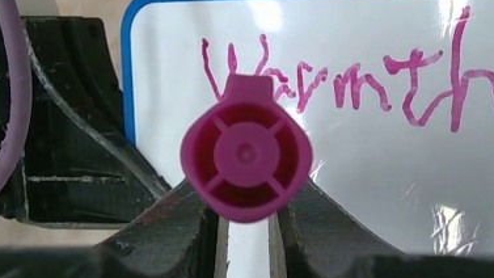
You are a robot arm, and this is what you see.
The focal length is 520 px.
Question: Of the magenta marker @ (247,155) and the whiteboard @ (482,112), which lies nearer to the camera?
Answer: the magenta marker

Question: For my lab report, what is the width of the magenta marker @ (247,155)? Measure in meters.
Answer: around 0.017 m

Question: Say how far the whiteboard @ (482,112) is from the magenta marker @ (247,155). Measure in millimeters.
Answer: around 113 mm

